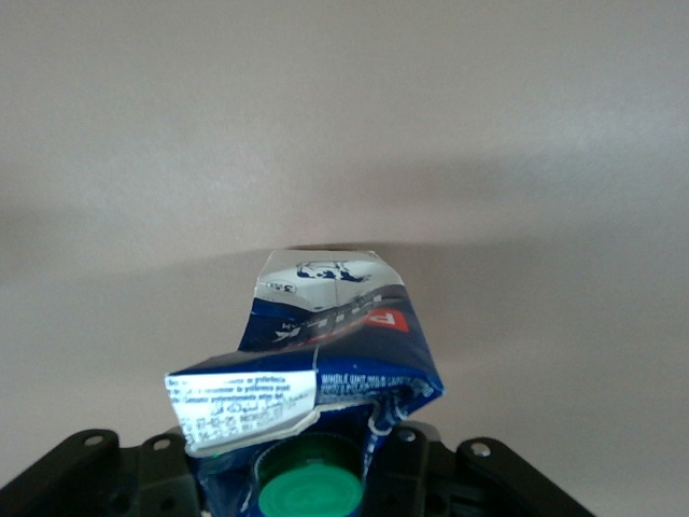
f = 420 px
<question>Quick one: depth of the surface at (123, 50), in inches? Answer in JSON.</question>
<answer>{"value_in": 11.1}</answer>
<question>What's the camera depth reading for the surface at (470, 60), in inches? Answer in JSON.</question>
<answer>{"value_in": 11.2}</answer>
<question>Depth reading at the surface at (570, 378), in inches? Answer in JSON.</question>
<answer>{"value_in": 13.1}</answer>
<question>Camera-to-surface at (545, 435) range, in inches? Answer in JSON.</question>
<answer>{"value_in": 13.5}</answer>
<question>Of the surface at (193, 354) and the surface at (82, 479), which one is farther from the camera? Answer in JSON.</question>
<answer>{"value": "surface at (193, 354)"}</answer>
